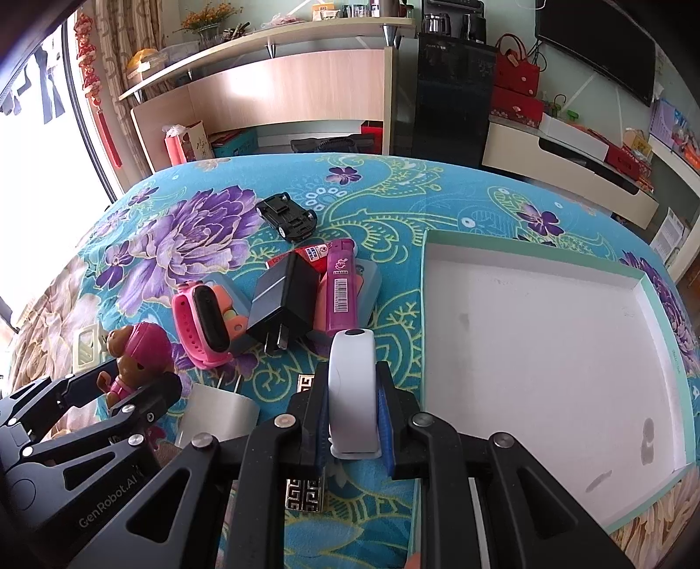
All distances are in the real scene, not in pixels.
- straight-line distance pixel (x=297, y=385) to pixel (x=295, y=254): 8 centimeters
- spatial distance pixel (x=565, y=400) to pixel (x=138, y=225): 51 centimeters
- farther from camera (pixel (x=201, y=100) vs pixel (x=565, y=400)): pixel (x=201, y=100)
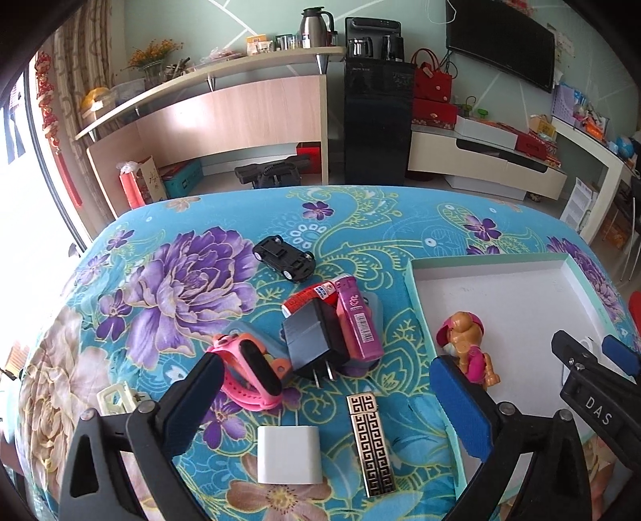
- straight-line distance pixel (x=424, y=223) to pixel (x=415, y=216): 2 centimeters
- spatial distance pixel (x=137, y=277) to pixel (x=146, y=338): 10 centimeters
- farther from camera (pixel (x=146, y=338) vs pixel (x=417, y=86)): pixel (x=417, y=86)
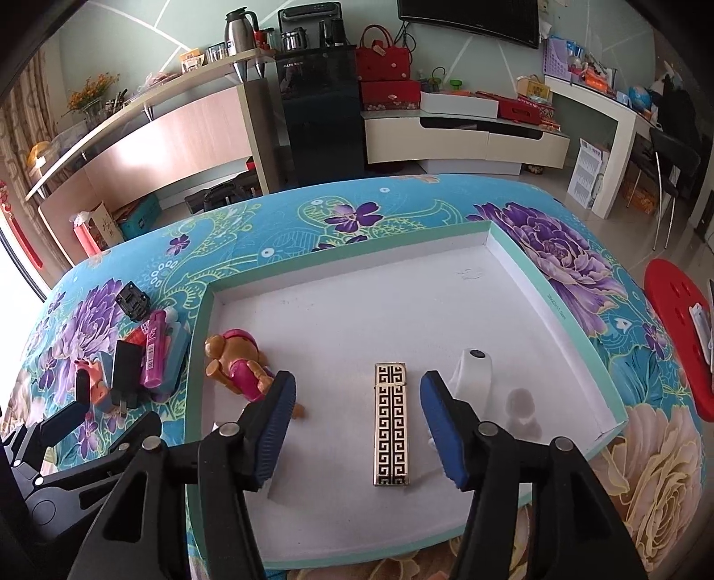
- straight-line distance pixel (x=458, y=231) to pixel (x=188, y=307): 29 centimeters
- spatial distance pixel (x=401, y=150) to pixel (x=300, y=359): 124 centimeters
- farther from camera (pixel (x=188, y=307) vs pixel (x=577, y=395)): pixel (x=188, y=307)
